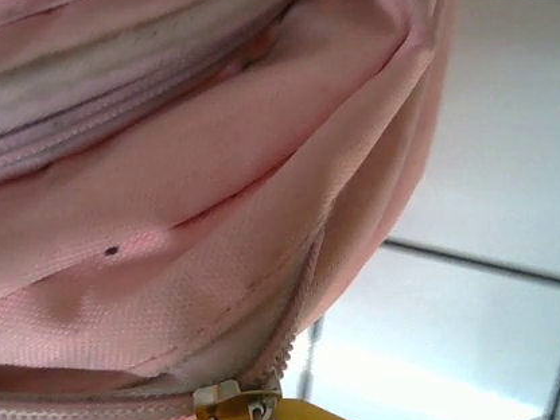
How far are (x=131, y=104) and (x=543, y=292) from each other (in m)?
0.164

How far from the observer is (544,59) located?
19.3cm

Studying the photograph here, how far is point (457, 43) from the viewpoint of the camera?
20.3 centimetres

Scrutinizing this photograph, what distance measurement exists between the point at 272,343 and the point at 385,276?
13.4 cm

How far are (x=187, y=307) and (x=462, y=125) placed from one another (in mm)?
148

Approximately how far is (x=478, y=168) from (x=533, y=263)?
0.134ft

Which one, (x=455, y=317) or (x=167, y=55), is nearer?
(x=167, y=55)

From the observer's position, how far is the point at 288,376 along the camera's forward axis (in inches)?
9.79

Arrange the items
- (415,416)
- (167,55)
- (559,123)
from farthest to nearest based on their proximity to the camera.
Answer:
(415,416), (559,123), (167,55)

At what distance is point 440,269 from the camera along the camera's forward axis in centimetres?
21.6

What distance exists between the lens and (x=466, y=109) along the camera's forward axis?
205mm

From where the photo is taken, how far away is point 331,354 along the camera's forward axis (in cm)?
23.9

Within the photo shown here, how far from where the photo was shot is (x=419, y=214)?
216mm

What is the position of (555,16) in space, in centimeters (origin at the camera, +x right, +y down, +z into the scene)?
(9.5, -6.6, 19.1)

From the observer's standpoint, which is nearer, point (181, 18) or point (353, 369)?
point (181, 18)

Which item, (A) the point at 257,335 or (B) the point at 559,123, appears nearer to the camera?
(A) the point at 257,335

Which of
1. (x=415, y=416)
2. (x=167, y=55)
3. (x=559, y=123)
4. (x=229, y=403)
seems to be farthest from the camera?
(x=415, y=416)

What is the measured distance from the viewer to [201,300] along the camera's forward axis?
0.318 ft

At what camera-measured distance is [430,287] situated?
0.718ft

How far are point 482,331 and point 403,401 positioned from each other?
0.154ft

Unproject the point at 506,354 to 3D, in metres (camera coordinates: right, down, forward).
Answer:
(0.090, 0.057, 0.211)

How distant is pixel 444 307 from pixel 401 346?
25 millimetres

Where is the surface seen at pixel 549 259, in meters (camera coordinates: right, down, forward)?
(0.100, 0.018, 0.201)
